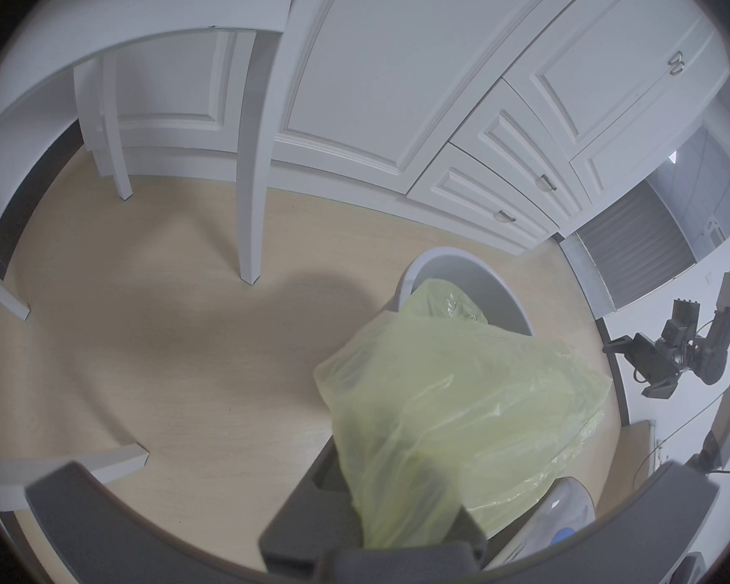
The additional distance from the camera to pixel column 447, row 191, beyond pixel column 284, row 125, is 8.2 inches.
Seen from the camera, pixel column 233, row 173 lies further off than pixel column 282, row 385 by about 4.1 inches.
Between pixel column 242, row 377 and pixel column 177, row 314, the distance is 5.7 inches.
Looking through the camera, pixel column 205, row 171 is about 15.1 inches away.
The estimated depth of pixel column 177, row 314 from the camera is 10.9 inches.
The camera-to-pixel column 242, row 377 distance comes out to 11.2 inches.
